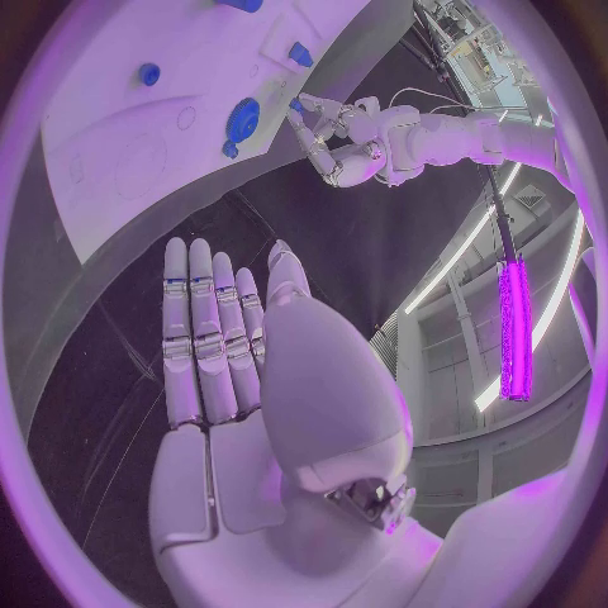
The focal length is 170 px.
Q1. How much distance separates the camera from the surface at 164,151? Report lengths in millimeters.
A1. 127 millimeters

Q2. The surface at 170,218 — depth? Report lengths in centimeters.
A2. 21.8 centimeters

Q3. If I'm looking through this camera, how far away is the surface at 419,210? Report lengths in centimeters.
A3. 79.3 centimeters

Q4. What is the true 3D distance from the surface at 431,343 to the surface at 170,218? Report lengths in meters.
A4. 3.249 meters

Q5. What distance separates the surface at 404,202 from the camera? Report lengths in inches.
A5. 31.0 inches

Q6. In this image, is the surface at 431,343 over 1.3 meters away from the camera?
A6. Yes

